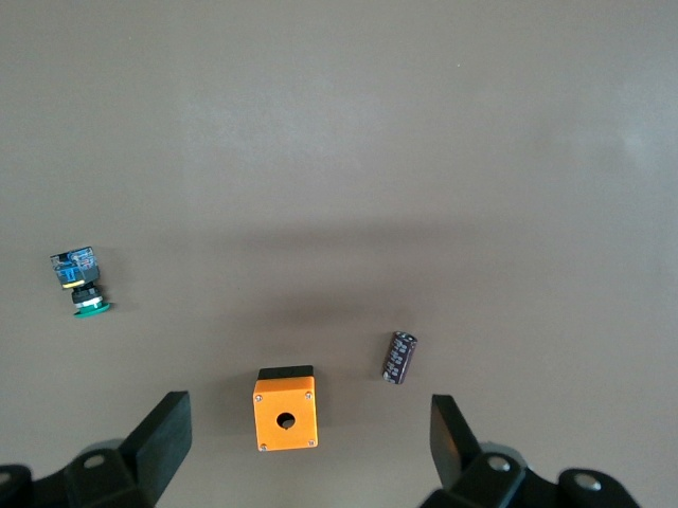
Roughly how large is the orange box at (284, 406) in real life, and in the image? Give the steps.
Real span ≈ 10.0 cm
Edges: (282, 367), (288, 449)
Apparent span = √((288 − 282)² + (449 − 367)²) = 82 px
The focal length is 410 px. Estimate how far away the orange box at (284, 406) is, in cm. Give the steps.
Distance = focal length × real span / apparent span = 410 × 10.0 / 82 = 50.0 cm
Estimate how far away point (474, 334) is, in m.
0.555
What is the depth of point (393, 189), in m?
0.505
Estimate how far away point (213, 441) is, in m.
0.556
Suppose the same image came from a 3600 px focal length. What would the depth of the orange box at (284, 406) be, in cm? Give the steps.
Distance = focal length × real span / apparent span = 3600 × 10.0 / 82 = 439.0 cm
